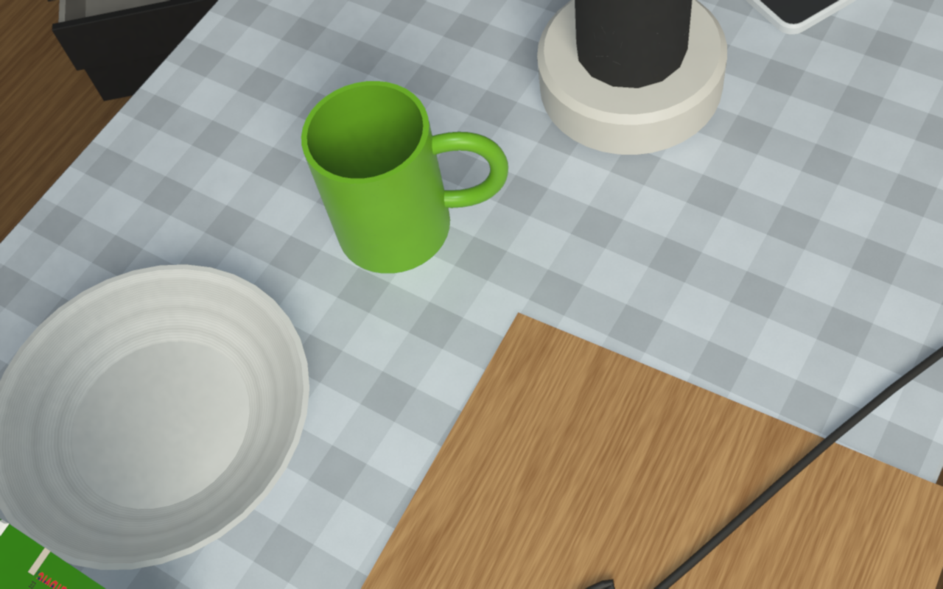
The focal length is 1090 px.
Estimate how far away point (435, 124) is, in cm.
65.4
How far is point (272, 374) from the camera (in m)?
0.566
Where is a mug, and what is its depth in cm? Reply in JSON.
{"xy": [401, 198], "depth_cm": 54.9}
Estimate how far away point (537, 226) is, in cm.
61.0
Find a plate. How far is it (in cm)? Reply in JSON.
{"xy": [149, 416], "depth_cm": 57.2}
